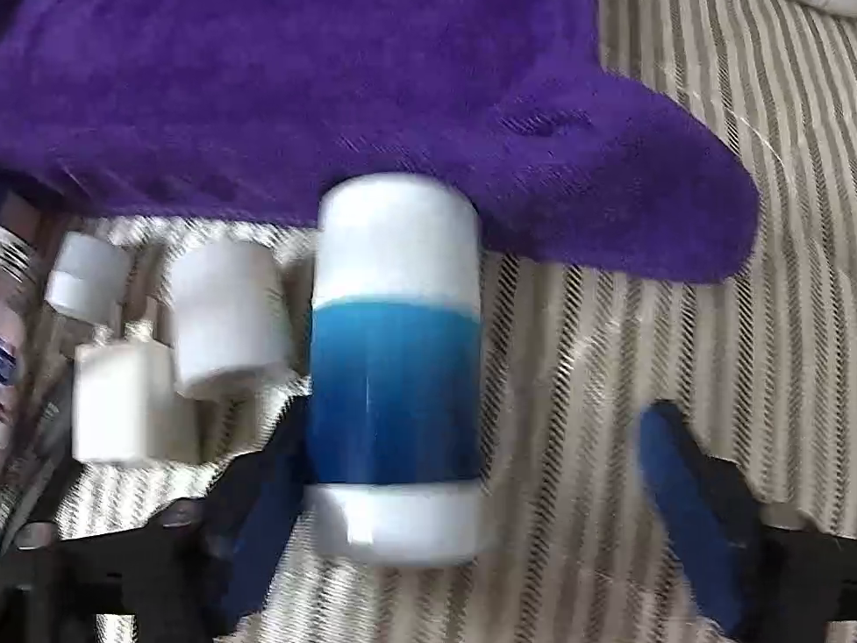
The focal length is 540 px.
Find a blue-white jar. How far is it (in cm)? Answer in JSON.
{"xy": [396, 324], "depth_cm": 9.9}
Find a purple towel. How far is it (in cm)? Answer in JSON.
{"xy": [231, 26], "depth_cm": 16.9}
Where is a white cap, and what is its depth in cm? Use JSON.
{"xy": [386, 525], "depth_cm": 8.8}
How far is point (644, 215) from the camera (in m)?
0.117
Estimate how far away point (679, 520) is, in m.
0.086
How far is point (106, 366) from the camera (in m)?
0.103
